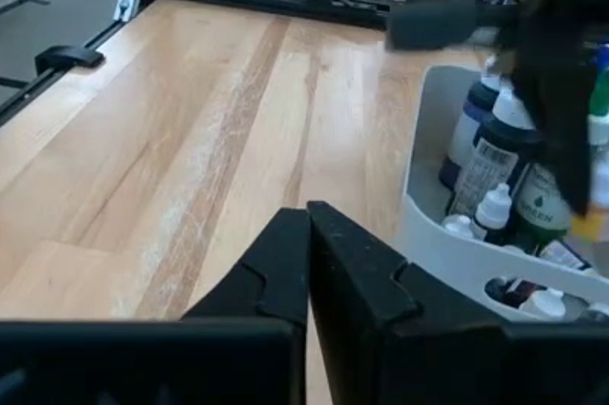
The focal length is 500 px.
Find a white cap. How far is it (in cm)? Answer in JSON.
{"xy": [494, 206], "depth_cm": 28.6}
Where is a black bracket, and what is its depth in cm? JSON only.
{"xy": [61, 57], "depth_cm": 47.5}
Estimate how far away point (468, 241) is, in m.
0.198
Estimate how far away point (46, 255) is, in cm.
27.4
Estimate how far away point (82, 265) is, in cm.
27.0
